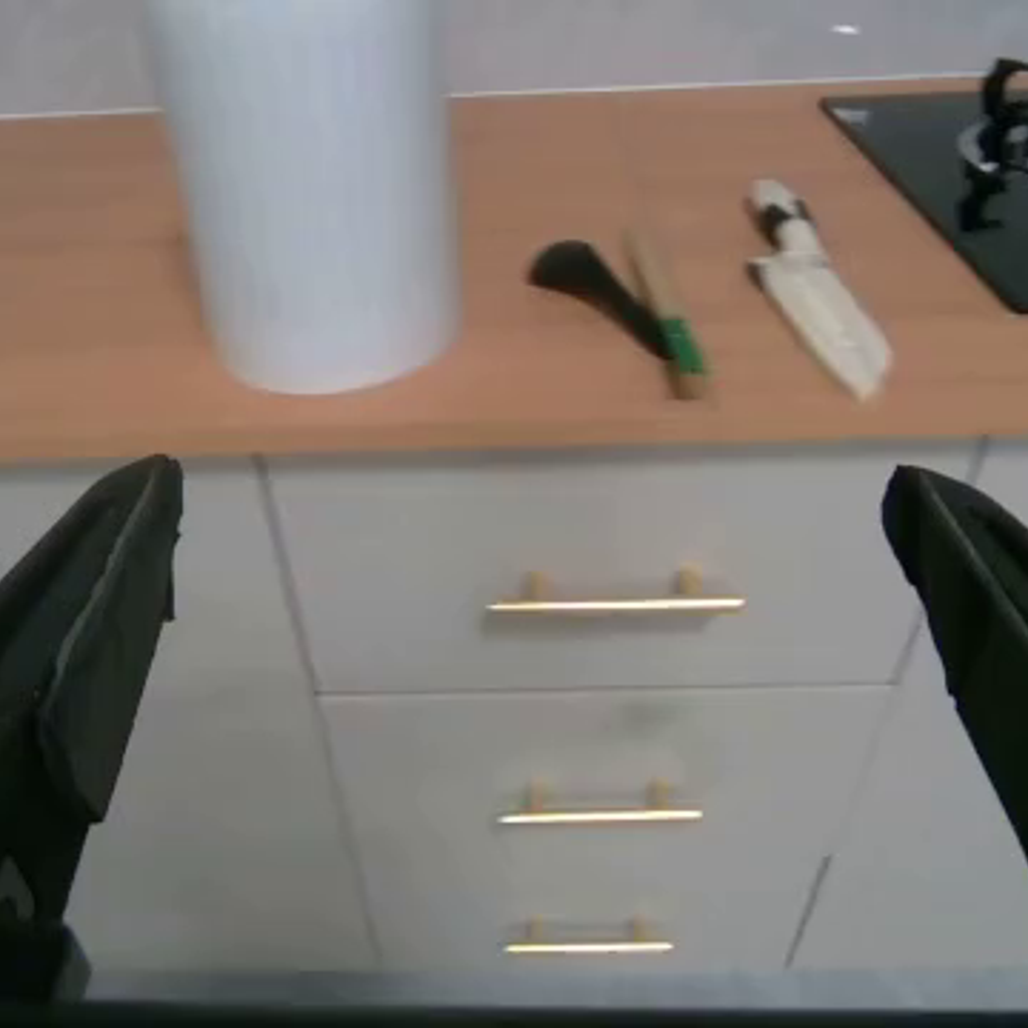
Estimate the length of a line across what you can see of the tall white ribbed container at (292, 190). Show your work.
Physical size: about 12.6 cm
Endpoints: (186, 202), (450, 173)
Size in pixels = sqrt((450 - 186)^2 + (202 - 173)^2) = 266 px
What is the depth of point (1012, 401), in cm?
46.8
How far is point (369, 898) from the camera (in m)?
0.828
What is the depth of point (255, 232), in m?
0.422
